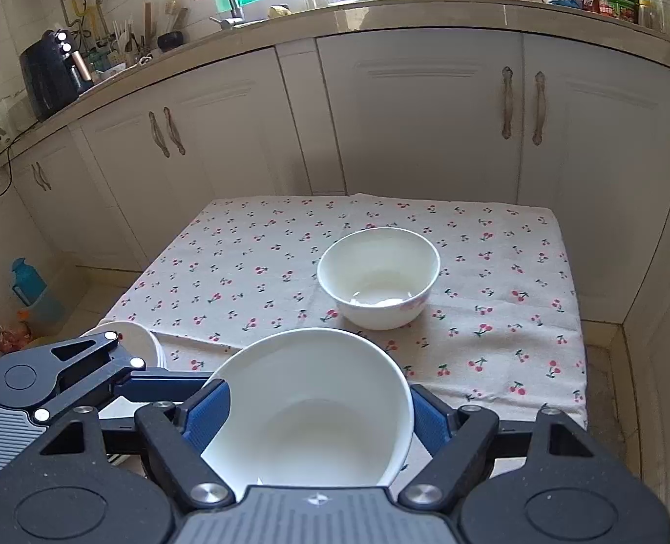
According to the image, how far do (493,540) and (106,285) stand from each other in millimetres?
1829

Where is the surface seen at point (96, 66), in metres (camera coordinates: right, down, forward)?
(-0.985, -0.912, 1.117)

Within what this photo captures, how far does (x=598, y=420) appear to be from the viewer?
68.2cm

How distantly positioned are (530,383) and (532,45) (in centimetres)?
55.0

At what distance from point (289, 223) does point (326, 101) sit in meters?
0.323

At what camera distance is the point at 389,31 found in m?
0.540

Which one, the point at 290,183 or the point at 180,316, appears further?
the point at 290,183

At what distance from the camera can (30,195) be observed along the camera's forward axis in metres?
1.228

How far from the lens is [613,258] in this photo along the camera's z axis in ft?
2.147

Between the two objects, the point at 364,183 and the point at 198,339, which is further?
the point at 364,183

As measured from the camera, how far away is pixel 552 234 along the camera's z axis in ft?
1.274

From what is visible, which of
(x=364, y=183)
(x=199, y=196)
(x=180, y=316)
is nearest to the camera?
(x=180, y=316)

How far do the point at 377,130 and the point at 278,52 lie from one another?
25.3cm

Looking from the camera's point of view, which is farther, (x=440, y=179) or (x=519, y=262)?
(x=440, y=179)

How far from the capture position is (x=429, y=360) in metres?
0.293

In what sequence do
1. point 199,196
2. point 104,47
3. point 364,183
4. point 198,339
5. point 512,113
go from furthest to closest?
1. point 104,47
2. point 199,196
3. point 364,183
4. point 512,113
5. point 198,339

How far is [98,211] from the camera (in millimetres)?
1144

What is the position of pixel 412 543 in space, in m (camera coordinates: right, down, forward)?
(0.012, 0.038, 0.040)

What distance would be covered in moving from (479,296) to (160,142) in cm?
87.6

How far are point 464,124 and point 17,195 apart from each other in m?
1.898

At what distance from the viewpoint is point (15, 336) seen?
3.571 ft

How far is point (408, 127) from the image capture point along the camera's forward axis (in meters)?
0.660

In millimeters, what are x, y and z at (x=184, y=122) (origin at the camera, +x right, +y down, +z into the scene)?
(-367, -379, 797)
